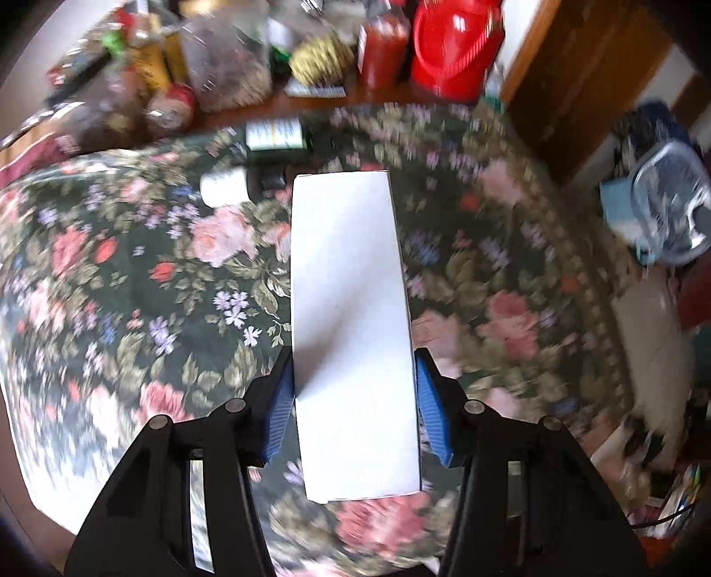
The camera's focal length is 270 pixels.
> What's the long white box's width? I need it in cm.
Around 4.9 cm
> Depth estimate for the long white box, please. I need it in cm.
Around 11.1 cm
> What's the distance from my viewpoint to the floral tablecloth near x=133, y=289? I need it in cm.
Around 16.4 cm
